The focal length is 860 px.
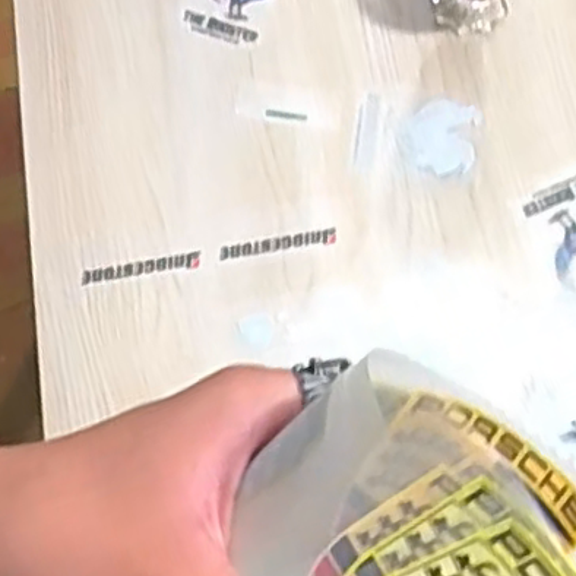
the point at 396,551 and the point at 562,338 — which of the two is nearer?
the point at 396,551

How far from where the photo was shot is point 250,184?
0.708 metres

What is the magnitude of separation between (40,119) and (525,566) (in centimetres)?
61.3

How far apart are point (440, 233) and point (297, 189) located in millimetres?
123

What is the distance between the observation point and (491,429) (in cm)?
22.3

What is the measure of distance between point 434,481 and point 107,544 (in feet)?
0.276

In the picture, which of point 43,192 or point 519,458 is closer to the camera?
point 519,458

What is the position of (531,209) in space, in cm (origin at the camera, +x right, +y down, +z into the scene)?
(20.1, -6.5, 72.1)

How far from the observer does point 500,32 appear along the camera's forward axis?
76.1 cm

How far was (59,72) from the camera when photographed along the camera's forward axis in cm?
73.7

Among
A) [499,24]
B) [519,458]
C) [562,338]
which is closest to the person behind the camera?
[519,458]

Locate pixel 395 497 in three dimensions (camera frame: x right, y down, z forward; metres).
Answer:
(0.028, 0.055, 0.228)

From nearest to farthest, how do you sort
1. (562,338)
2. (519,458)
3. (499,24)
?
(519,458)
(562,338)
(499,24)

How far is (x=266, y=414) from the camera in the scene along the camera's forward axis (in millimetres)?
226

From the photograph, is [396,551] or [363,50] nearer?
[396,551]

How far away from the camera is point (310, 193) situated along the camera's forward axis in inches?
27.65

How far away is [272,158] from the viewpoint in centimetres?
72.0

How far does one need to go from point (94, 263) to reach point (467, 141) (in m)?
0.328

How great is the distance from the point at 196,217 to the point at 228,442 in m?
0.492

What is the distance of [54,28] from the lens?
2.438 feet

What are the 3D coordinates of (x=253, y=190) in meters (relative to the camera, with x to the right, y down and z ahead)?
(-0.028, -0.080, 0.706)

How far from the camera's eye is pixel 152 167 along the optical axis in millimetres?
719

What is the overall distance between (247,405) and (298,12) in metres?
0.607
